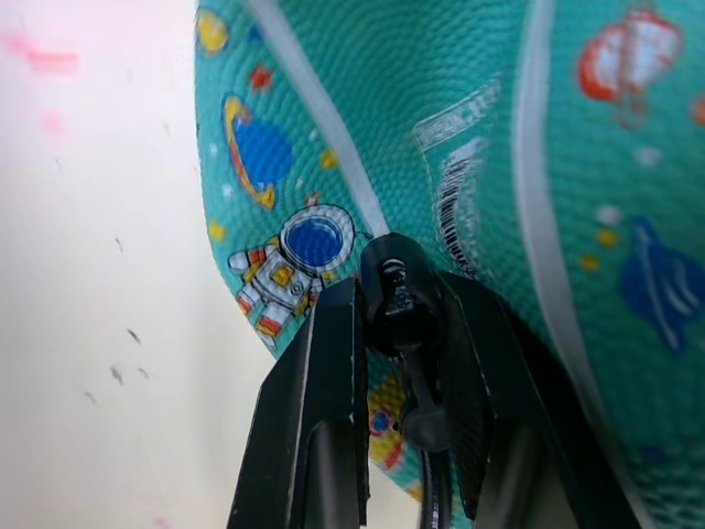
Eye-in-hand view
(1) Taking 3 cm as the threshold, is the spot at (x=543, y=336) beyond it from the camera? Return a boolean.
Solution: True
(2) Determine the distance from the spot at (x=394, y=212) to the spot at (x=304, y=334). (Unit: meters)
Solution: 0.041 m.
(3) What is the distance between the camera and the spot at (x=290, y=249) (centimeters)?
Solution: 9.8 cm.
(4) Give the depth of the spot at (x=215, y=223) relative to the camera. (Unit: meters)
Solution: 0.096 m.
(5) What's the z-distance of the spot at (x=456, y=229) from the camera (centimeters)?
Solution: 9.4 cm.
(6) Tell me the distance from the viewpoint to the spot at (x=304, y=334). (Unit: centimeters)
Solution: 7.5 cm.
